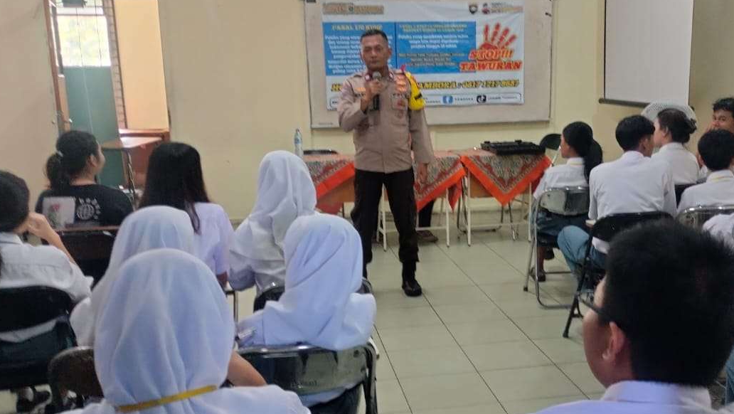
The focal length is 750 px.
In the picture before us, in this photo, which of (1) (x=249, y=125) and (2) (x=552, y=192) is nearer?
(2) (x=552, y=192)

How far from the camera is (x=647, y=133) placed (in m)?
4.18

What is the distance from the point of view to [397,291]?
4970mm

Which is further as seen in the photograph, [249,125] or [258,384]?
[249,125]

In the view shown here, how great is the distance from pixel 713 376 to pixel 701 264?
17 cm

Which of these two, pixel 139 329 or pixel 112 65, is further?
pixel 112 65

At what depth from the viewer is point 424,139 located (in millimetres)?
4972

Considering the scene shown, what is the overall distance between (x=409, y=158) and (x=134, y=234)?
2646 mm

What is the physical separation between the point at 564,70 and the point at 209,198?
4.74 m

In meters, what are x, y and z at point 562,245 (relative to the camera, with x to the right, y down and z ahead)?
(1.10, 0.22, 4.12)

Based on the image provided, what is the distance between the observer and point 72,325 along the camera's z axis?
99.4 inches

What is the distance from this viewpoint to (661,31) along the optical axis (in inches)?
238

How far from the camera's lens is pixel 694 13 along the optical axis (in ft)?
20.5

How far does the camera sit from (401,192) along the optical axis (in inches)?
194

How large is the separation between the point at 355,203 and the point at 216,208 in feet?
6.17

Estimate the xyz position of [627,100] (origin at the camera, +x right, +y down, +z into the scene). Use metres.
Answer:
(2.36, -0.97, 6.69)

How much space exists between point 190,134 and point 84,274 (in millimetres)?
3507

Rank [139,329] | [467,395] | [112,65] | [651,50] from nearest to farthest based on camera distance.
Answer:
[139,329]
[467,395]
[651,50]
[112,65]

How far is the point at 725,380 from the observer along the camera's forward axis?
3.13 metres

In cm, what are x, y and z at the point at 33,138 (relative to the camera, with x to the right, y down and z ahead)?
(-284, -58, 684)

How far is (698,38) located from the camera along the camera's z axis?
6.62 metres

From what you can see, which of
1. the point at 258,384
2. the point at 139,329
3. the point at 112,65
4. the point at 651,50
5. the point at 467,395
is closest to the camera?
the point at 139,329

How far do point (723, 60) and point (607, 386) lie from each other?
5926 millimetres
